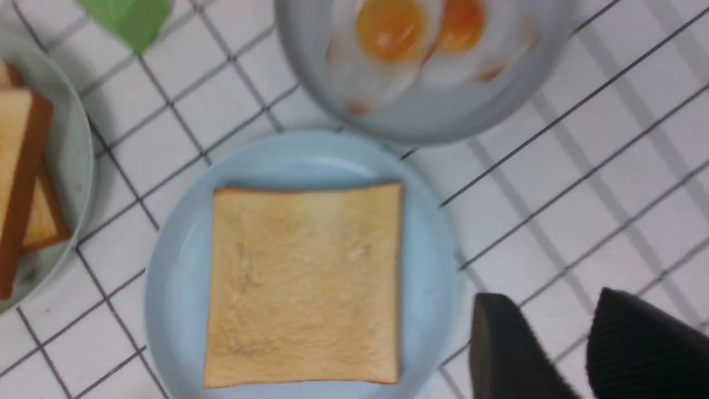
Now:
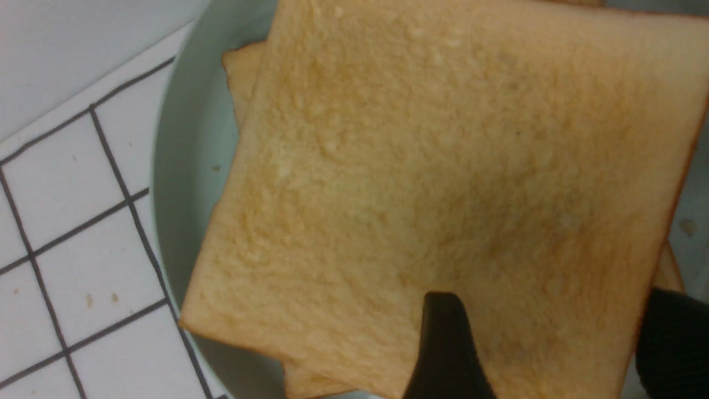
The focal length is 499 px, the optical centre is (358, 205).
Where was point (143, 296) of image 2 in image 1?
out of view
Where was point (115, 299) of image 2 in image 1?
out of view
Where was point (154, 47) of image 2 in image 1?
out of view
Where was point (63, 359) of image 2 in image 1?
out of view
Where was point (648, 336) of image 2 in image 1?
on the gripper
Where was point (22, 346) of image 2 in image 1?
out of view
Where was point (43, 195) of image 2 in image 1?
out of view
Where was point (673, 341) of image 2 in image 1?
on the gripper
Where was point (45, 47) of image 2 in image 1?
out of view
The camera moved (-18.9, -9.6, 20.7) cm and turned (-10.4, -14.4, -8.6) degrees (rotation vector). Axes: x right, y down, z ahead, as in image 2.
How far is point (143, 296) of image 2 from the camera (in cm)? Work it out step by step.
Same point in image 1: out of view, so can't triangulate
Estimated depth ≈ 19.1 cm
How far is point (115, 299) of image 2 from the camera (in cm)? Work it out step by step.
Same point in image 1: out of view, so can't triangulate
Estimated depth ≈ 19.3 cm
